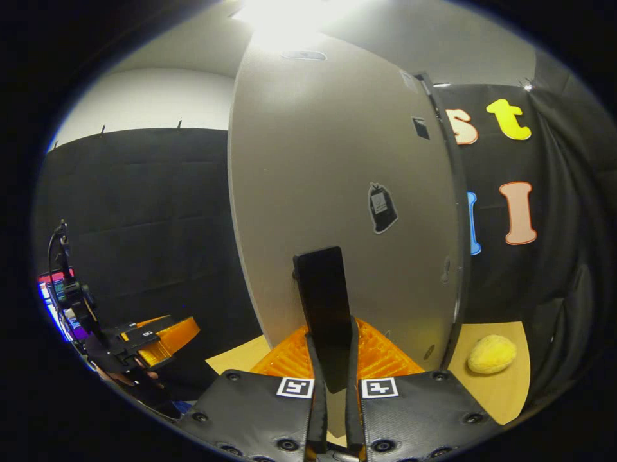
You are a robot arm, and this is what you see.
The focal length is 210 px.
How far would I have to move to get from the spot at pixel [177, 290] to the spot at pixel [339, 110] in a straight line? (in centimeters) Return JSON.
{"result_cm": 97.2}
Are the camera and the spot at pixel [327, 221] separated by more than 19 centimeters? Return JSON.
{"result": false}
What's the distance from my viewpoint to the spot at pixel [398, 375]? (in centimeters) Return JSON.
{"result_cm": 6.2}
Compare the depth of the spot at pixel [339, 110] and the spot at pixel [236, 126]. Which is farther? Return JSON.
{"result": "spot at pixel [339, 110]"}
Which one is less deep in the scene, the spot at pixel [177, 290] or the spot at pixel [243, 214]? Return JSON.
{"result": "spot at pixel [243, 214]"}
